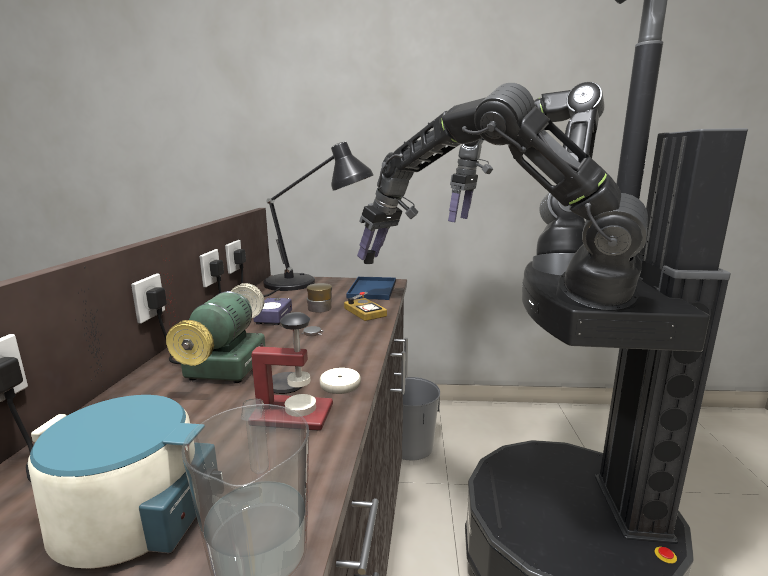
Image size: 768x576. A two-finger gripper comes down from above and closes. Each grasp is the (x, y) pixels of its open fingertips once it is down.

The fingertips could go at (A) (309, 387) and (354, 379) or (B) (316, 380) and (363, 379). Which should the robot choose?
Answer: B

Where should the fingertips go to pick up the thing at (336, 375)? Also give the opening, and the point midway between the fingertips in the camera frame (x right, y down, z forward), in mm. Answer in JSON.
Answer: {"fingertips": [[316, 384], [364, 382]], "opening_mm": 90, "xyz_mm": [-81, 178, 835]}

